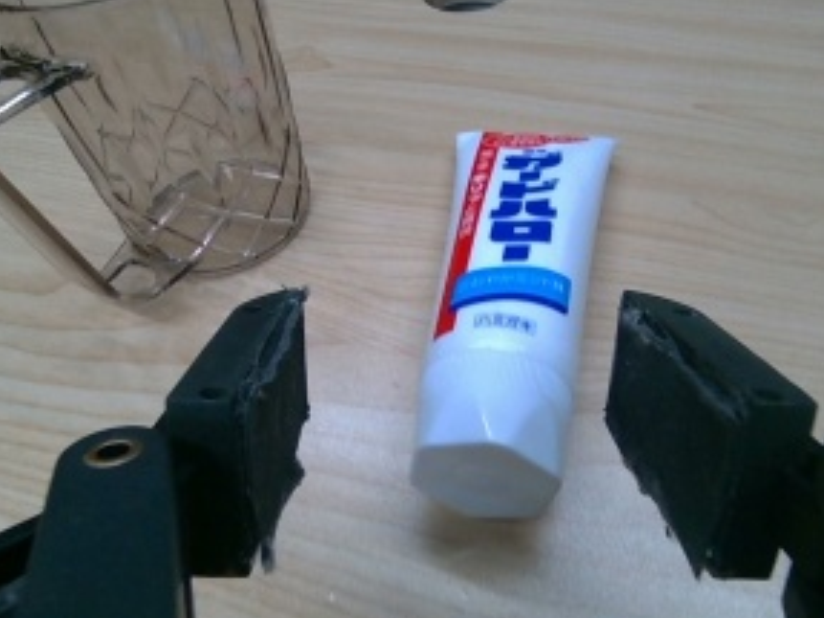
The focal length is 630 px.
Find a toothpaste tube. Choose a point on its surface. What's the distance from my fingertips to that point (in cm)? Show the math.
Where the fingertips would meet: pixel (458, 364), depth ≈ 11.2 cm
Toothpaste tube: pixel (503, 343), depth ≈ 14.8 cm
Ahead = object depth - fingertip depth = 14.8 - 11.2 = 3.6 cm
Right of the fingertips ≈ 1.4 cm
Down from the fingertips ≈ -0.2 cm
Total distance = √(ahead² + right² + down²) = √(3.6² + 1.4² + (-0.2)²) = 3.9 cm
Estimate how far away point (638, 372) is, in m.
0.094
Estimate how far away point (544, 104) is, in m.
0.274
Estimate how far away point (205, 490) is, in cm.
7.4
